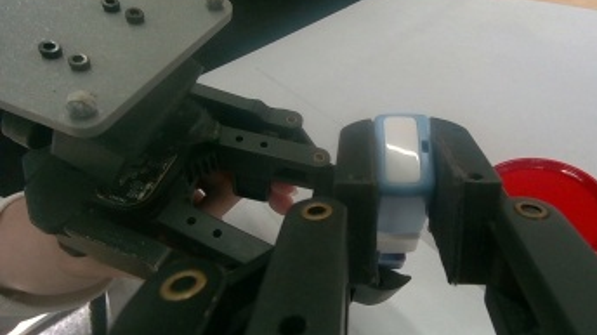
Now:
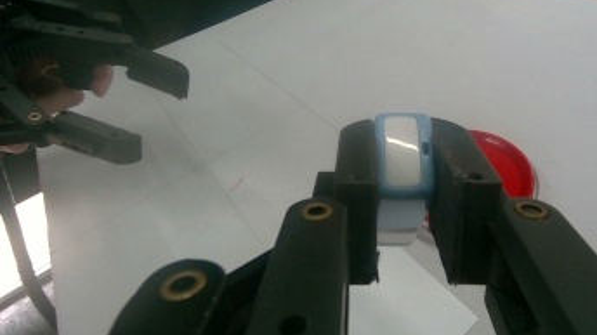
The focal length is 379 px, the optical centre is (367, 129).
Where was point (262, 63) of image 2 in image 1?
[304, 90]
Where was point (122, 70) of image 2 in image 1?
hidden
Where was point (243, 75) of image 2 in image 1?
[286, 103]
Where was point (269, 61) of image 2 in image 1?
[311, 88]
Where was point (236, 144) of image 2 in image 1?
hidden
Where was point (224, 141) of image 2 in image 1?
hidden
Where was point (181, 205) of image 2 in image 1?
hidden
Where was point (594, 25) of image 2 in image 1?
out of view
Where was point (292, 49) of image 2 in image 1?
[333, 75]
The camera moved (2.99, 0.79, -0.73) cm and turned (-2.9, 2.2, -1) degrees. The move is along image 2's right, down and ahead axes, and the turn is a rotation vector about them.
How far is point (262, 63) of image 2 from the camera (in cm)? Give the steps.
Same point in image 1: (304, 90)
Lens distortion: small
Without the rotation = (304, 90) rotated by (2.9, -2.2, 1) degrees = (289, 69)
Disparity in x = 289 − 262 = 27 px
Pixels from centre = 289 − 367 = -78 px
Depth = (focal length × move right − pixels from centre × move ahead) ÷ disparity = (379 × 2.99 − (-78) × (-0.73)) ÷ 27 = (1133.21 − 56.94) ÷ 27 = 1076.27 ÷ 27 = 39.9 cm
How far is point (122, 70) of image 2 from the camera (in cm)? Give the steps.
Same point in image 1: hidden, so can't triangulate
Depth ≈ 42.7 cm
